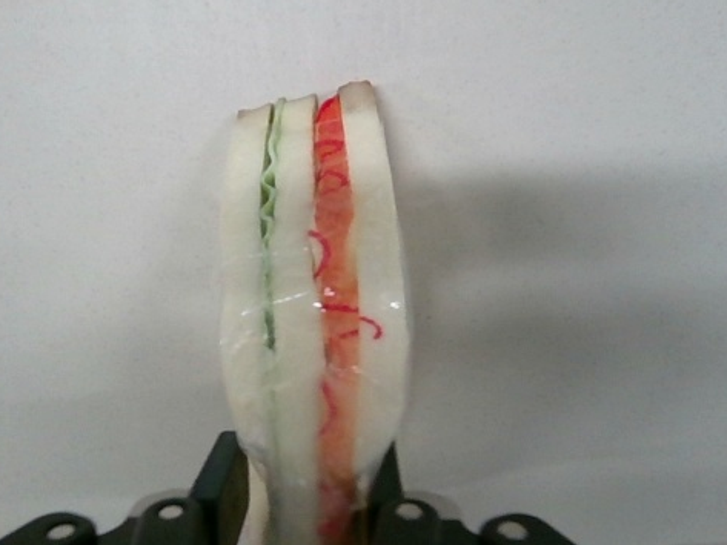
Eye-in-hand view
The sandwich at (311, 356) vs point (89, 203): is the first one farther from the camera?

No.

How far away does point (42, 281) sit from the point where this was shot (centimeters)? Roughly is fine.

22 cm.

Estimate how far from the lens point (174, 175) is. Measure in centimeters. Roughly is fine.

21 cm.

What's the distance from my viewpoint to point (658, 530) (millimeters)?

243 mm.

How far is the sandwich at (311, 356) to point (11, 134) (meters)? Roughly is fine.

0.15 m.

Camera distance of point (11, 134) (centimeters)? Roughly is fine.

20 cm.

